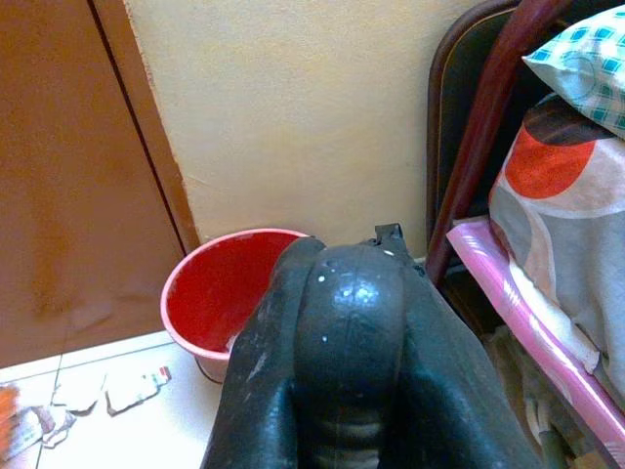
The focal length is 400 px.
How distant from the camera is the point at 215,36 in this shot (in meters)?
0.526

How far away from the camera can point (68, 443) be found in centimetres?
77.3

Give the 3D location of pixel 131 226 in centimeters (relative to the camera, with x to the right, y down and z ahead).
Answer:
(-32.8, -0.4, 71.1)

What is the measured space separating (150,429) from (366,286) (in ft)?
2.902

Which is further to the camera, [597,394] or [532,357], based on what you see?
[532,357]

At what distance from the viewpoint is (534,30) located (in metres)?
0.472

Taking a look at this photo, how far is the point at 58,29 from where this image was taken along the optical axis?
0.484 meters

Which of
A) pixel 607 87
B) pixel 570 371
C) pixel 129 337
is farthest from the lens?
pixel 129 337

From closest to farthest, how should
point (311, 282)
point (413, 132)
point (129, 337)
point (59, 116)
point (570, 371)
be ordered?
1. point (311, 282)
2. point (570, 371)
3. point (59, 116)
4. point (413, 132)
5. point (129, 337)

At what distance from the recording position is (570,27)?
44.8cm

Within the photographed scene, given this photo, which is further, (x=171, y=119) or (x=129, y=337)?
(x=129, y=337)

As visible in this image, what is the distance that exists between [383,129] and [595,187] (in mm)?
334

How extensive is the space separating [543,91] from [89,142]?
2.104 feet

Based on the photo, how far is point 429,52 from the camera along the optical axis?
607 millimetres

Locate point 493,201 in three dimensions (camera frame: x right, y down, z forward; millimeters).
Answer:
(275, -41, 614)

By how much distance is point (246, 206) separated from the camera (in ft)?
2.399

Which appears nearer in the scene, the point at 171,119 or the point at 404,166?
the point at 171,119

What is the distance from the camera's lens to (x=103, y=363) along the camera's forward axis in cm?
87.9

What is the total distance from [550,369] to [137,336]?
0.826 metres

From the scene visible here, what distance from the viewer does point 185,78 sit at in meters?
0.553

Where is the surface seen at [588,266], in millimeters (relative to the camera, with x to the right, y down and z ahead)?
(313, 44, 456)

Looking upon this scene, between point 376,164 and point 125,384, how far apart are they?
27.32 inches

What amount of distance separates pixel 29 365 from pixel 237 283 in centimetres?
51.0
